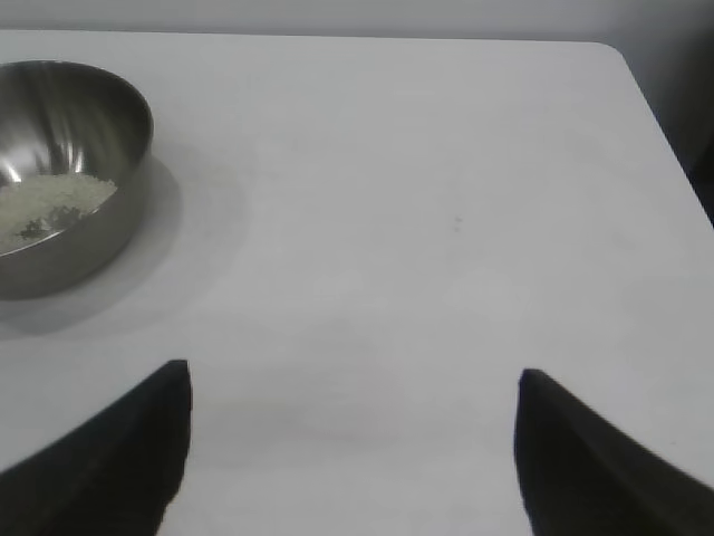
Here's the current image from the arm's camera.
how far away is the rice container at pixel <106, 179> from the camera in this shot
Use centimeters. Answer in JSON. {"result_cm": 49.0}
how far away is point <52, 335> from the camera in this shot
Use centimeters. Answer in JSON. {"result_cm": 40.8}
how far away is point <650, 130> from the camera in this shot
Use centimeters. Answer in JSON. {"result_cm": 57.9}
how far away is point <528, 80> from the camera in this shot
Use centimeters. Answer in JSON. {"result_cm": 63.8}
how far away is point <203, 218> from the camera in this shot
Use centimeters. Answer in JSON. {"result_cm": 48.9}
how far away is point <500, 458> from the camera in this shot
Use centimeters. Answer in JSON. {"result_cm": 35.3}
